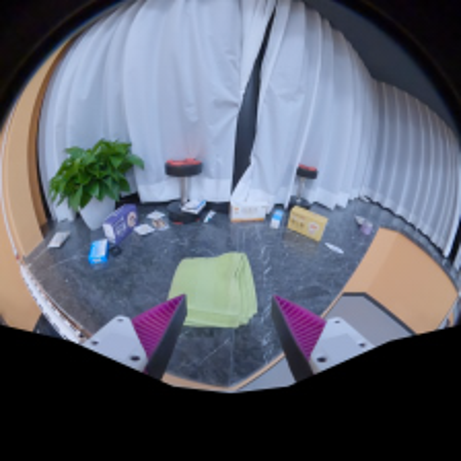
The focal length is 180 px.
**Find the true width of the light green towel at 219,291. (in cm) Digits only.**
20.6

**Estimate the distance from the camera to the potted green plant at 91,180. (in cm) Digits only.**
50.9

